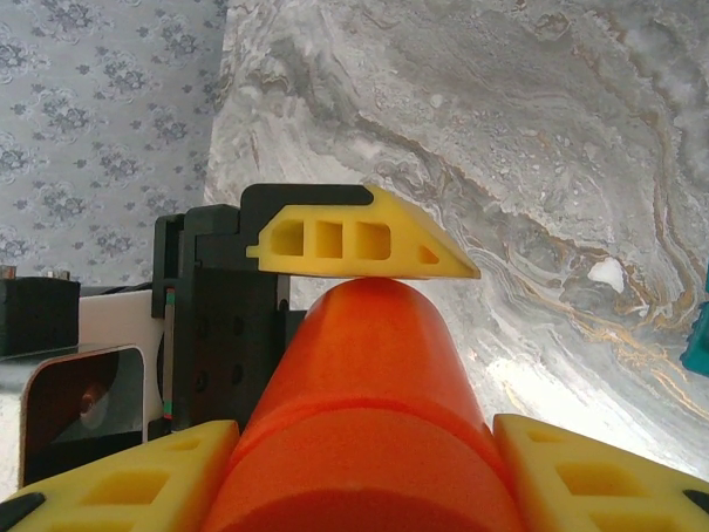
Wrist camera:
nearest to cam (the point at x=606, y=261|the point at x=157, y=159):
the point at x=606, y=261
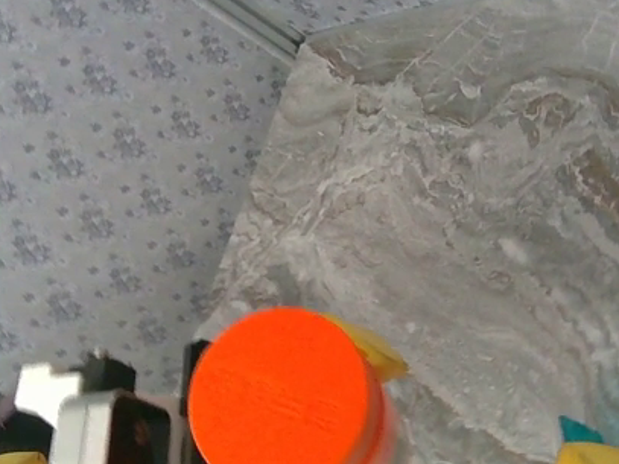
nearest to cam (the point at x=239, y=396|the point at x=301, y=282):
the point at x=239, y=396
